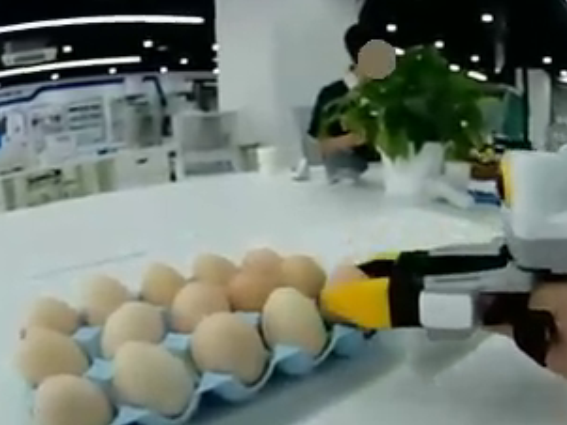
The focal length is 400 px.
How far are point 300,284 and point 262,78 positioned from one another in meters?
3.525

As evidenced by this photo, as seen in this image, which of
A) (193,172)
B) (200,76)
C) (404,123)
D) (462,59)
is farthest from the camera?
(200,76)

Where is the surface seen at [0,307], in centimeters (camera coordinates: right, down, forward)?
(-30.7, 9.4, 34.7)

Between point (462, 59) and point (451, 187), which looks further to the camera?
point (462, 59)

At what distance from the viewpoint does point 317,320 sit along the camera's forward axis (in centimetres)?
24.6

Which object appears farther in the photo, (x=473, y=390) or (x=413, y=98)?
(x=413, y=98)

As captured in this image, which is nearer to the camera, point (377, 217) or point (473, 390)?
point (473, 390)

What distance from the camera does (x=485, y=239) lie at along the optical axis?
0.565 metres

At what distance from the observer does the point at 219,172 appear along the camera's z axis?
3.094m

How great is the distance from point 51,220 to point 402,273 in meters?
0.779

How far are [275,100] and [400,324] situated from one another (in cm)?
342.8

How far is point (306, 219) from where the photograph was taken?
0.695m

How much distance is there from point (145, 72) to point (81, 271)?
6.218m

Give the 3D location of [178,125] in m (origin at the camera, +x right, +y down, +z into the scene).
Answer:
(-0.791, -0.685, 2.946)

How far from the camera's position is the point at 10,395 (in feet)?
0.684

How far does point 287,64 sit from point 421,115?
298.2 cm

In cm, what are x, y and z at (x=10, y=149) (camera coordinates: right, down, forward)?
(-187.9, -51.1, 230.7)

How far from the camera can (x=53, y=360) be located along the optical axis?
0.188 m

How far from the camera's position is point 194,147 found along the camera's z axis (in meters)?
3.031

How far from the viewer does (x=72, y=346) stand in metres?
0.203

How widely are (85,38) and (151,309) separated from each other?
651.0cm

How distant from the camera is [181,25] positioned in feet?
18.354

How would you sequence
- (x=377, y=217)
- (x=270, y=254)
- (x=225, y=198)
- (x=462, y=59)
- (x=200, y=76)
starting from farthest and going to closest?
(x=200, y=76) → (x=462, y=59) → (x=225, y=198) → (x=377, y=217) → (x=270, y=254)
